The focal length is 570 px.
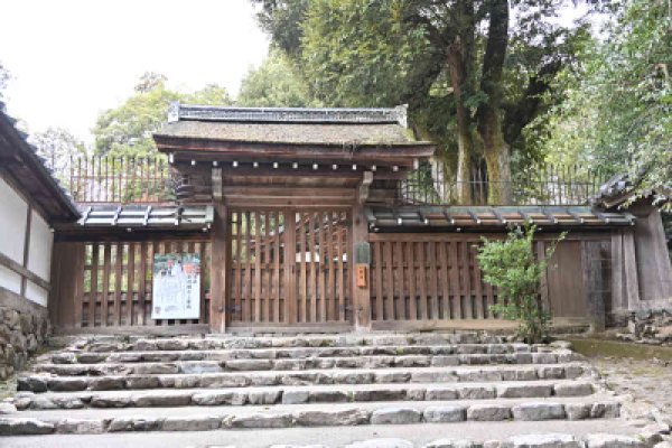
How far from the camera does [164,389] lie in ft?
23.2

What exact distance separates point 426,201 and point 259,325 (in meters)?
4.45

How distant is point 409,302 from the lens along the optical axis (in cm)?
1089

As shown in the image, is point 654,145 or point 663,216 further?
point 663,216

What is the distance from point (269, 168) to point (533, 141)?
1116cm

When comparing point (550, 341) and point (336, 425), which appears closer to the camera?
point (336, 425)

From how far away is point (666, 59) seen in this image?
7.48 meters

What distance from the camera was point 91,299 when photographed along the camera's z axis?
33.6 feet

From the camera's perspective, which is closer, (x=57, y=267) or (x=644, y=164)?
(x=644, y=164)

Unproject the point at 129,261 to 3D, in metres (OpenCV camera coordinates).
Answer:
(-3.81, 0.69, 10.46)

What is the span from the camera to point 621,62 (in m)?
8.02

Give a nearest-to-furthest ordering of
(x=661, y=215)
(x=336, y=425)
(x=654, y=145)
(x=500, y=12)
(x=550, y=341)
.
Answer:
(x=336, y=425), (x=654, y=145), (x=550, y=341), (x=661, y=215), (x=500, y=12)

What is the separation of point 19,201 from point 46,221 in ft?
5.21

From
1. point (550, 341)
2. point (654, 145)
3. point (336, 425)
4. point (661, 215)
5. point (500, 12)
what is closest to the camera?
point (336, 425)

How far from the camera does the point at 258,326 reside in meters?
10.6

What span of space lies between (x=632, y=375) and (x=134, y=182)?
30.2ft

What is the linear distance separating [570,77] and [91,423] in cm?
1055

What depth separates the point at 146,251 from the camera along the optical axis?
417 inches

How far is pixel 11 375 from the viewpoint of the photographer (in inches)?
294

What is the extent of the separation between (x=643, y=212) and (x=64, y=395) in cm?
1053

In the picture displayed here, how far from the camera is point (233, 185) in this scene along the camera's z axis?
10781mm

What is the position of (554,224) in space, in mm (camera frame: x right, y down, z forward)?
(4208, 11, 10914)

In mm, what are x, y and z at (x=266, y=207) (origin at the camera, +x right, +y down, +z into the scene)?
(-1362, -316, 11047)
